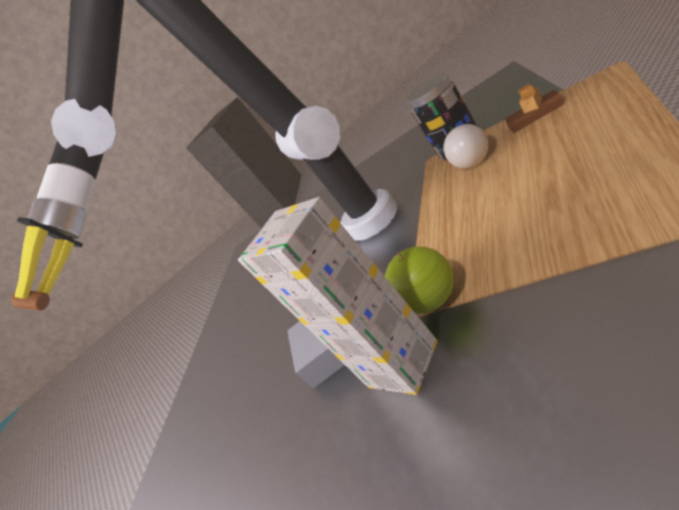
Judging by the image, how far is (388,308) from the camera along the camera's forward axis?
16.57 inches

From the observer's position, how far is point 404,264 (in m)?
0.48

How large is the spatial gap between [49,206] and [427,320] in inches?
19.99

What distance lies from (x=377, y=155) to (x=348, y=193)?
32.3 cm

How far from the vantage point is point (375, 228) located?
717 millimetres

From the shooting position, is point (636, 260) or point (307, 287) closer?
point (307, 287)

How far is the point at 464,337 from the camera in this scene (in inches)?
17.79

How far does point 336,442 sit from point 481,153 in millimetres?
457

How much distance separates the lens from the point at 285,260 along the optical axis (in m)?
0.35

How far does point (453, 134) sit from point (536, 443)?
462 millimetres

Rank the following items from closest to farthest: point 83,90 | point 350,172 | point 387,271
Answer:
point 387,271, point 83,90, point 350,172

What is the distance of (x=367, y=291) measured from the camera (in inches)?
15.87

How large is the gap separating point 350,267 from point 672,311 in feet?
0.85

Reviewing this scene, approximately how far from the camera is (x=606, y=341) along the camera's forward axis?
0.36 meters

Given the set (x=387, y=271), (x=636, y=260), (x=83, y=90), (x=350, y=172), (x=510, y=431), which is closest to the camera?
(x=510, y=431)

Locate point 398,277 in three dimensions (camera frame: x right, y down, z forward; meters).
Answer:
(0.065, 0.025, 0.476)

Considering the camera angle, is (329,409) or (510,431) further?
(329,409)

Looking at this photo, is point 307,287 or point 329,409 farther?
point 329,409

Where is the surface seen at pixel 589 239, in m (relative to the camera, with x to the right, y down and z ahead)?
(0.255, -0.016, 0.439)

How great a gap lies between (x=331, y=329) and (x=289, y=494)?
186 mm

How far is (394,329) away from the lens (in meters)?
0.42

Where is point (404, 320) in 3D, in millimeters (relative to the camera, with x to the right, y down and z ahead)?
(66, 66, 436)

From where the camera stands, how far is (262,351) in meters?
0.69
